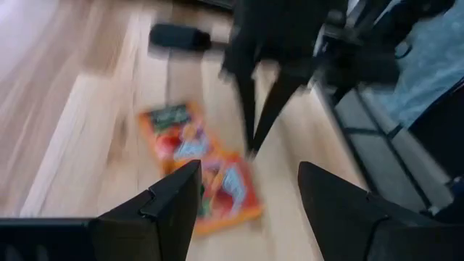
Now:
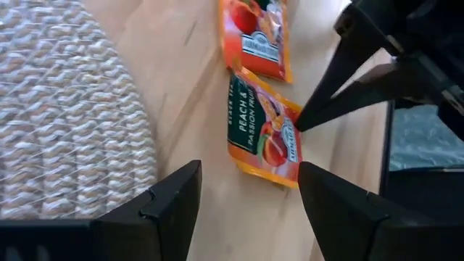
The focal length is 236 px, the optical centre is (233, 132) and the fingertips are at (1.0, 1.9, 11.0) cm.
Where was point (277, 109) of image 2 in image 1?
[215, 170]
